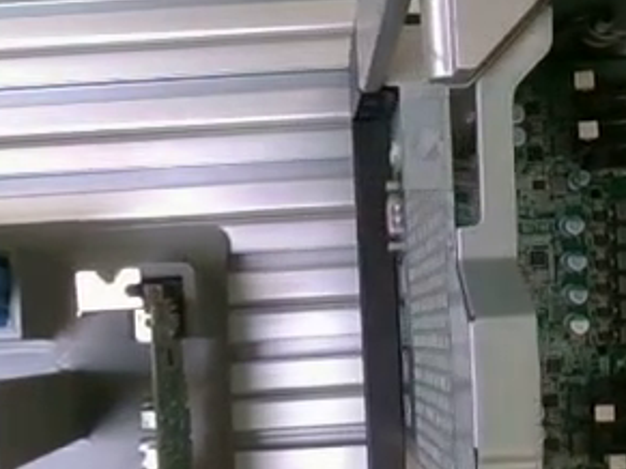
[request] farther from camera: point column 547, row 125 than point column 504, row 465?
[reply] Yes.
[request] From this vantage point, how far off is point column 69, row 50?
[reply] 39.1 cm or so.
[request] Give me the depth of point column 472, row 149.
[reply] Estimated at 22.9 cm.
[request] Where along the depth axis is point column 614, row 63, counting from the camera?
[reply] Roughly 36.8 cm.
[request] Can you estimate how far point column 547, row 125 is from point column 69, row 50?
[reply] About 21.1 cm, straight-line.
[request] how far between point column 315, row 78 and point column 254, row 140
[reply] My estimate is 3.8 cm.
